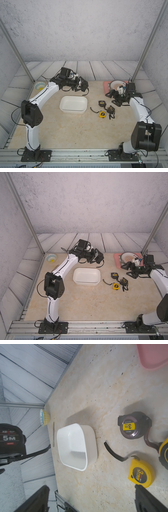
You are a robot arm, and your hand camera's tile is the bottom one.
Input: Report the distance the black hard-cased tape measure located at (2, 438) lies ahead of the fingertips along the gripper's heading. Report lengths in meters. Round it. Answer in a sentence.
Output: Only counting the approach direction, the black hard-cased tape measure located at (2, 438) is forward of the fingertip plane by 0.09 meters.
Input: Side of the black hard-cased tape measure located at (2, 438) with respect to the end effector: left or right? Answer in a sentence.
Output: For alignment with the black hard-cased tape measure located at (2, 438), the direction of travel is left.
